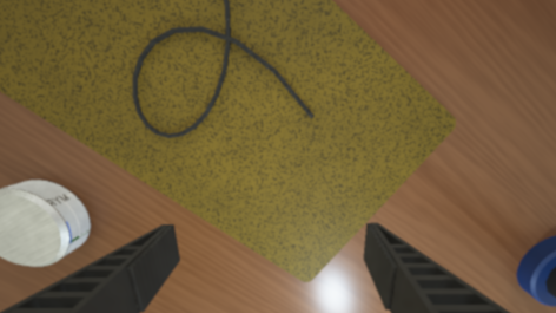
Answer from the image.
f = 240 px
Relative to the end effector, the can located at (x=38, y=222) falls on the left.
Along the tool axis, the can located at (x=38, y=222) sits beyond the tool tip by 118 mm.
